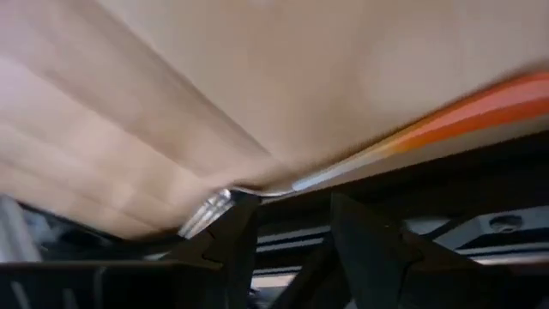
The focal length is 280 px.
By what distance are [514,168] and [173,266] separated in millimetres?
109

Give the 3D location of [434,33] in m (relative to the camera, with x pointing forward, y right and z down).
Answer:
(0.067, 0.039, -0.030)

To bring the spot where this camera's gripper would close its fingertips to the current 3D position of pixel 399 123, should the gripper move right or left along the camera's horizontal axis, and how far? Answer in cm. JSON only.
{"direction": "right", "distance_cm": 3.2}

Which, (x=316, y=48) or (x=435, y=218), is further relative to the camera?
(x=435, y=218)

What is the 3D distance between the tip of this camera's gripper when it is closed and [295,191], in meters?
0.03

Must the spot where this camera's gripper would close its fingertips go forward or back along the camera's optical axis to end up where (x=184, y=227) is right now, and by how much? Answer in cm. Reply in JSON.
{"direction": "forward", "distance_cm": 8.1}

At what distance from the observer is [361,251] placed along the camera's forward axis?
0.262 feet

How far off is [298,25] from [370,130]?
45 millimetres

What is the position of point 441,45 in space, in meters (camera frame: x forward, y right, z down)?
(0.069, 0.042, -0.028)

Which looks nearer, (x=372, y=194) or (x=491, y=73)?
(x=491, y=73)

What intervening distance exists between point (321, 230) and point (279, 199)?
0.03 m

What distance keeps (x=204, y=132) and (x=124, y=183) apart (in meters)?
0.07

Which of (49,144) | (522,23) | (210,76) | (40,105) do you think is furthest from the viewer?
(49,144)

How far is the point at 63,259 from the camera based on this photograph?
0.687ft

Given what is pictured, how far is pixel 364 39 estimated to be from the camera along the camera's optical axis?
7.0cm

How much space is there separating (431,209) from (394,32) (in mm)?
66

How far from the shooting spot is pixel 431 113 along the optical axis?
8.7 cm

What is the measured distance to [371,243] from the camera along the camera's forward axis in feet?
0.24

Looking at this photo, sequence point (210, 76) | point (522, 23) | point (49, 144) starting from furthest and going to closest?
point (49, 144) > point (210, 76) > point (522, 23)

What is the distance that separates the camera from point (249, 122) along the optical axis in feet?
0.33

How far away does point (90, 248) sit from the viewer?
0.23m

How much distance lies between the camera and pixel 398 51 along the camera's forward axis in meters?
0.07

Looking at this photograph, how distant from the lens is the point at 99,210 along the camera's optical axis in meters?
0.19

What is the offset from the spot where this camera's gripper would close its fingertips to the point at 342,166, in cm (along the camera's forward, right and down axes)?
(0.3, 1.8, -1.5)

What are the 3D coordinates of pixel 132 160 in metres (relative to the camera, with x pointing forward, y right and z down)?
(0.132, -0.067, 0.002)

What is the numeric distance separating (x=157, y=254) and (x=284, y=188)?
0.12 meters
